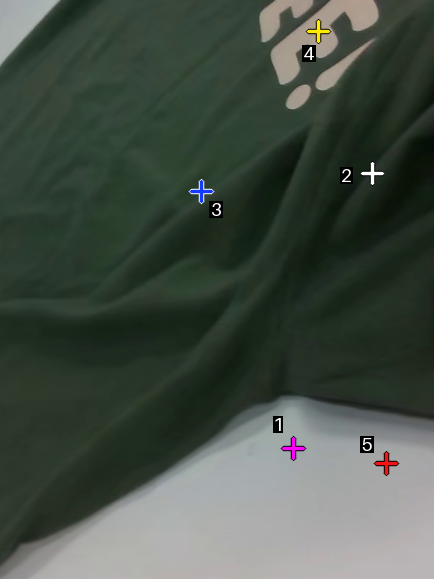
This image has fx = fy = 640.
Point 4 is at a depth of 31 cm.
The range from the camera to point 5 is 19 cm.
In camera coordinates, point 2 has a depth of 24 cm.
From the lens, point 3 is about 31 cm away.
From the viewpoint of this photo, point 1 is 22 cm away.
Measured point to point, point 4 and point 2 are 11 cm apart.
